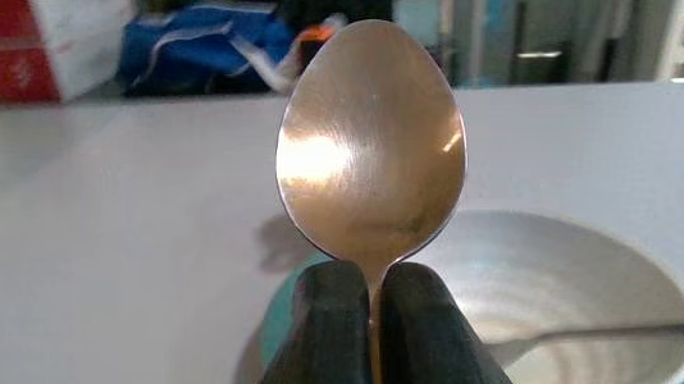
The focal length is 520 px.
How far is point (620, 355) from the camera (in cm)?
23.4
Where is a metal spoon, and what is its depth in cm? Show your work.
Pixel: (369, 142)
Opposite edges: (276, 173), (436, 232)
Apparent size = √((436 - 276)² + (232 - 173)²) = 171 px
Actual size ≈ 4.1 cm
Depth = focal length × actual size / apparent size = 520 × 4.1 / 171 = 12.5 cm
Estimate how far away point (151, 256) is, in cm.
41.1
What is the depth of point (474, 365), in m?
0.068
